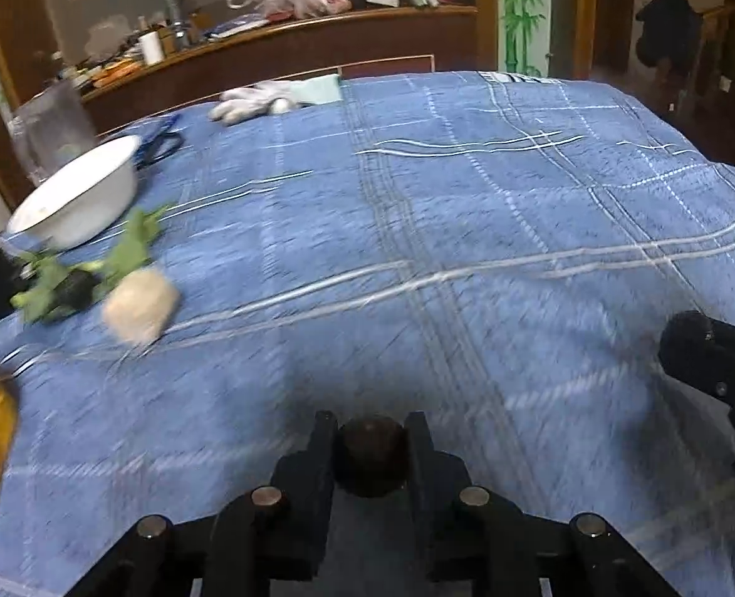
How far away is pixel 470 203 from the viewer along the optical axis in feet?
0.787

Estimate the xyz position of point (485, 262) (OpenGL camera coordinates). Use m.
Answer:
(0.063, 0.020, -0.201)

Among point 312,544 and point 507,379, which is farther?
point 507,379

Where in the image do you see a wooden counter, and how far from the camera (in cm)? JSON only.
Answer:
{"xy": [312, 50], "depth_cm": 65.8}

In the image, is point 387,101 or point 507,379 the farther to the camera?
point 387,101

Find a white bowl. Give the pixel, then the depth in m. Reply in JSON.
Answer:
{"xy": [80, 200], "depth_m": 0.239}

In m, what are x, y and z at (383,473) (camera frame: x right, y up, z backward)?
(0.004, -0.048, -0.099)

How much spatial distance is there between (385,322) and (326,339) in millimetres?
28

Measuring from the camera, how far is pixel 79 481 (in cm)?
13.2

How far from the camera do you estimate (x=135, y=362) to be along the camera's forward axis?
6.94 inches

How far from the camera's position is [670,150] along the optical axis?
0.280m

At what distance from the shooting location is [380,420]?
0.109 m

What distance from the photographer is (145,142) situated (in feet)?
1.358

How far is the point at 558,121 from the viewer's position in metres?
0.323

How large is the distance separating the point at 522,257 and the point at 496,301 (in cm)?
3.9

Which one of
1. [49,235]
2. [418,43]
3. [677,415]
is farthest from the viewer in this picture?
[418,43]

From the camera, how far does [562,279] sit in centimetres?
18.6

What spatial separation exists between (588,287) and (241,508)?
0.189m

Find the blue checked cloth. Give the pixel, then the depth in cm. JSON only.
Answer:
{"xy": [500, 225], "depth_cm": 22.2}

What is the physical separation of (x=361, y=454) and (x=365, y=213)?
0.169 m
